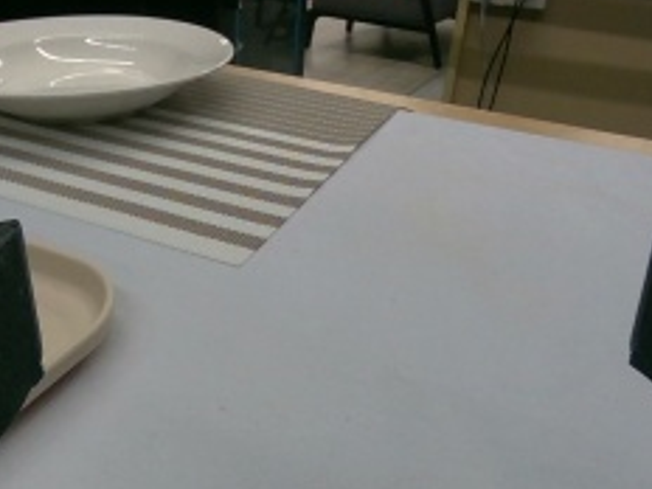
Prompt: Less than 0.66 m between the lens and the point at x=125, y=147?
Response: yep

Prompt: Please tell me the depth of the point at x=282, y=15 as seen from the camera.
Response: 2.038 m.

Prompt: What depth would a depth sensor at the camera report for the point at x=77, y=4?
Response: It's about 1.235 m away.

